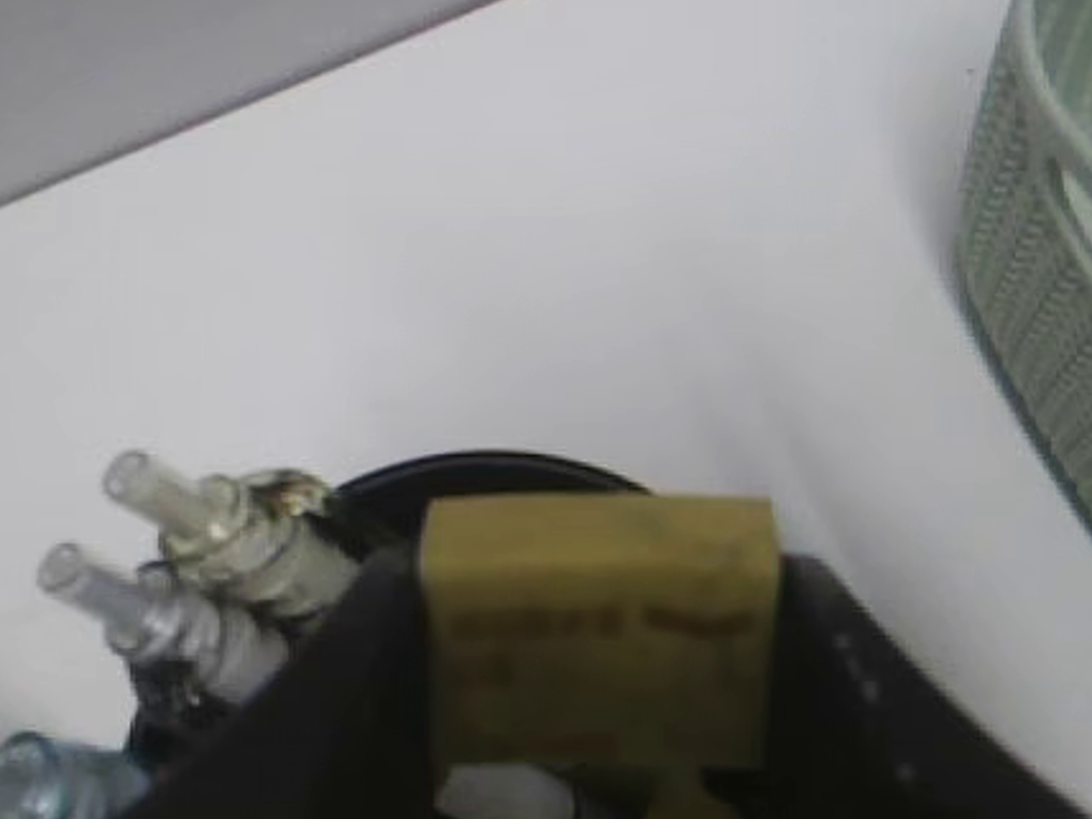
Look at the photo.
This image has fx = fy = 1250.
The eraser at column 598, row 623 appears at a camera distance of 108 millimetres.
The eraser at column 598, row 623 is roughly 30 millimetres across.
